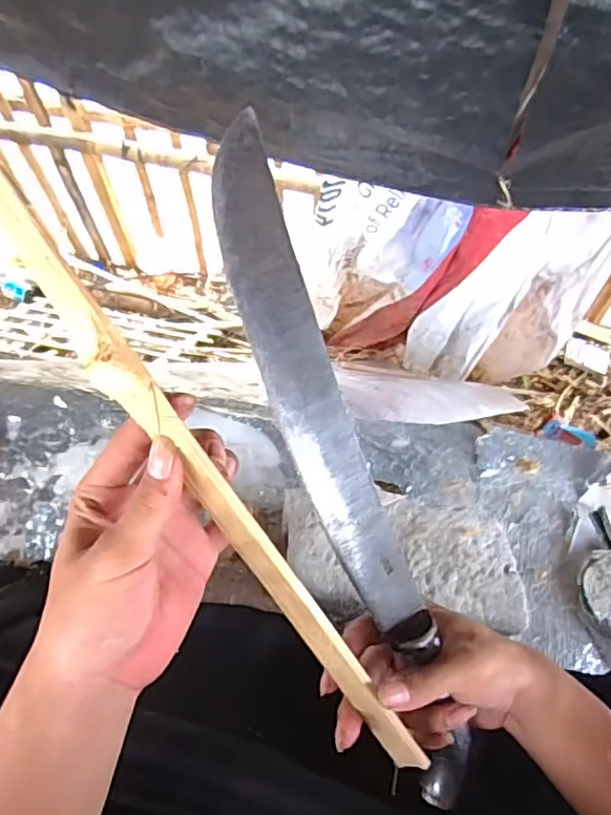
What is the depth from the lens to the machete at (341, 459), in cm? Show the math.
Edge pixels: (222, 139), (452, 809)
Real size across the view ~ 39.0 cm
Apparent size = sqrt((452 - 222)**2 + (809 - 139)**2) = 708 px
Focal length ~ 610 px
Depth = focal length * real size / apparent size = 610 * 39.0 / 708 = 33.6 cm
